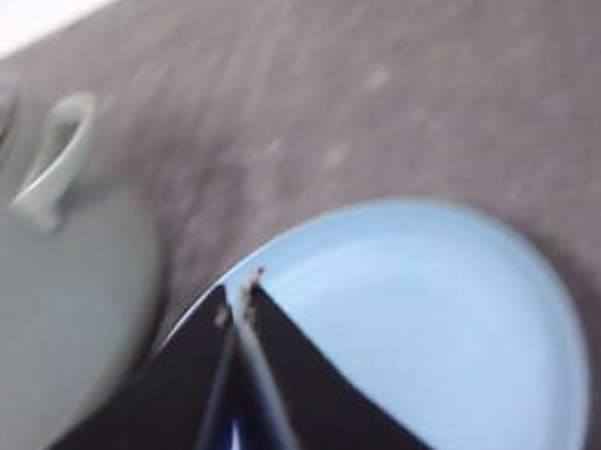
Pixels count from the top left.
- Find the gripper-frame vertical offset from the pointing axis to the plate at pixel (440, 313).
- down by 114 millimetres
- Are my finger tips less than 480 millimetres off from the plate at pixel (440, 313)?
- yes
